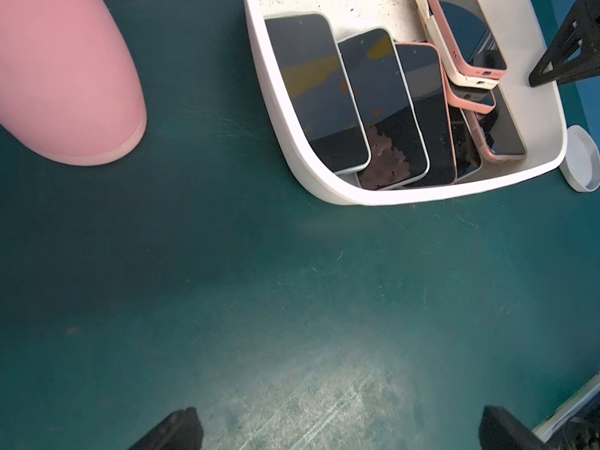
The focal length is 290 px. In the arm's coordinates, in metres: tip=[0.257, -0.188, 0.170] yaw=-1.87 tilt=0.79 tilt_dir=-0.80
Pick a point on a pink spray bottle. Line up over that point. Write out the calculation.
Pink spray bottle: at (25, 36)
Spot straight below the gripper: (256, 347)
Error right in the image ≈ -0.119 m
Error up in the image ≈ 0.135 m
Image right, in the arm's axes = (cos(yaw), sin(yaw)) = (cos(-1.87), sin(-1.87)) = (-0.295, -0.956)
Image up, in the arm's axes = (-sin(yaw), cos(yaw)) = (0.956, -0.295)
Move = error right × image right + error up × image up = -0.119 × (-0.295, -0.956) + 0.135 × (0.956, -0.295) = (0.164, 0.074) m
New position = tip + move = (0.257, -0.188) + (0.164, 0.074) = (0.421, -0.114) m
Distance to move = √(0.164² + 0.074²) = 0.180 m
Lined up to begin with (within 0.02 m)? 0.180 ≥ 0.02, so no
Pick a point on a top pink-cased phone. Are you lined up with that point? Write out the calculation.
Top pink-cased phone: at (470, 70)
Spot straight below the gripper: (256, 347)
Error right in the image ≈ 0.199 m
Error up in the image ≈ 0.262 m
Image right, in the arm's axes = (cos(yaw), sin(yaw)) = (cos(-1.87), sin(-1.87)) = (-0.295, -0.956)
Image up, in the arm's axes = (-sin(yaw), cos(yaw)) = (0.956, -0.295)
Move = error right × image right + error up × image up = 0.199 × (-0.295, -0.956) + 0.262 × (0.956, -0.295) = (0.192, -0.268) m
New position = tip + move = (0.257, -0.188) + (0.192, -0.268) = (0.449, -0.456) m
Distance to move = √(0.192² + (-0.268)²) = 0.330 m
Lined up (within 0.02 m)? 0.330 ≥ 0.02, so no
